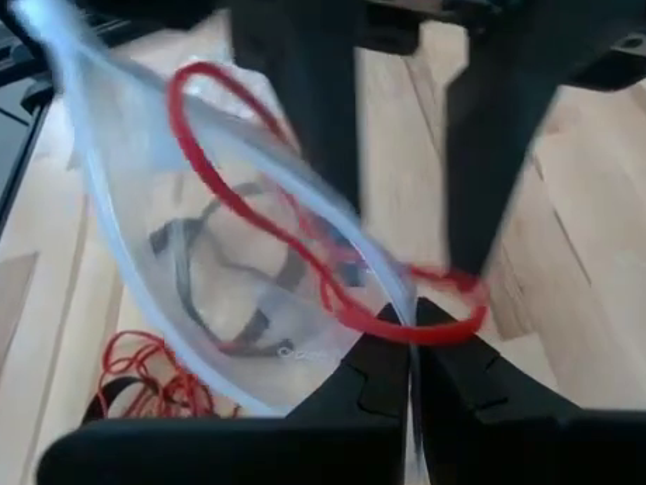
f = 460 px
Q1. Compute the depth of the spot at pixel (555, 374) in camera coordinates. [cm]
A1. ~22.1 cm

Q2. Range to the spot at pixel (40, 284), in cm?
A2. ~38.3 cm

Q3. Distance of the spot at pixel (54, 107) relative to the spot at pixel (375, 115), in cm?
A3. ~38.9 cm

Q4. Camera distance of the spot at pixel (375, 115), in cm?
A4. ~36.6 cm

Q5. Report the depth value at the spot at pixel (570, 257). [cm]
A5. ~25.1 cm

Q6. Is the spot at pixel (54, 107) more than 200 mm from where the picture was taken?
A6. Yes

